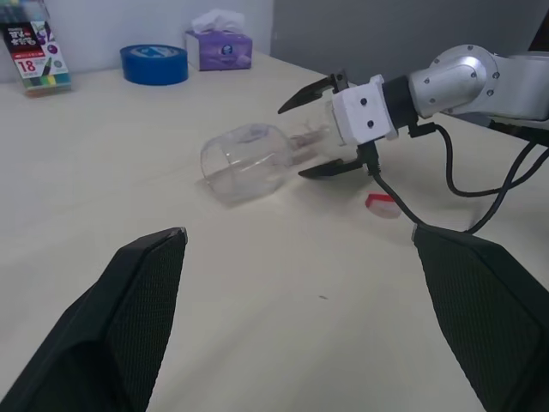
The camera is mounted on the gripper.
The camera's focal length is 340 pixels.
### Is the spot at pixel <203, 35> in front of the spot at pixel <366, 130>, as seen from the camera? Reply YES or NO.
NO

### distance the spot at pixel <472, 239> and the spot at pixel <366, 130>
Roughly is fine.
9 in

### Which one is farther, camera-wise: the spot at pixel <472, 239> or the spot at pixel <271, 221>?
The spot at pixel <271, 221>

